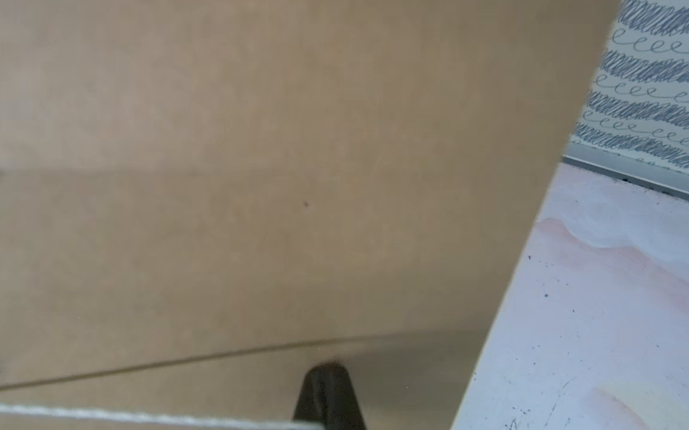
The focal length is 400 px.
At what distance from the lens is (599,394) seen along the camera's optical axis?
1.302 feet

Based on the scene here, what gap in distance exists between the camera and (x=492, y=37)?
0.056 m

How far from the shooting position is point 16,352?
0.236 feet

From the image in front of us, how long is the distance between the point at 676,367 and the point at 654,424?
51 mm

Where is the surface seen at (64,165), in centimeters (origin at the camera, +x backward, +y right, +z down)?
(-5.4, -4.0, -0.7)

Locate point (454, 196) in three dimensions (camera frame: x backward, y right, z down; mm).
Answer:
(-71, 19, -3)

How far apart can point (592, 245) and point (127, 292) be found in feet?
1.569

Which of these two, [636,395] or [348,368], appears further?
[636,395]

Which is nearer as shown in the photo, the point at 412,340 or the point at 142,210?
the point at 142,210

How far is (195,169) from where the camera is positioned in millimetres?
59

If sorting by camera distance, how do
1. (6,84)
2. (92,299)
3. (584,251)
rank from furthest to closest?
(584,251) → (92,299) → (6,84)

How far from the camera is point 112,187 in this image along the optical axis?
2.29 inches

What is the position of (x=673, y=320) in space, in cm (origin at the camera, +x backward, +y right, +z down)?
(-40.5, 30.2, 8.8)

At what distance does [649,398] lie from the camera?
0.388 metres

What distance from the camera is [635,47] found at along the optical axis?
361 millimetres

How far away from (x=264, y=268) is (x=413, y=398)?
0.172ft

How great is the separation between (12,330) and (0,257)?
1.5 cm

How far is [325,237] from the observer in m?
0.071

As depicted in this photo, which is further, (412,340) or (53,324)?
(412,340)

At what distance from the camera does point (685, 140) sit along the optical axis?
0.423 m

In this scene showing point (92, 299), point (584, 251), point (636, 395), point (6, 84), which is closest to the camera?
point (6, 84)

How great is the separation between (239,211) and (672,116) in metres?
0.488

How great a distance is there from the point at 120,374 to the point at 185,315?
0.066 ft
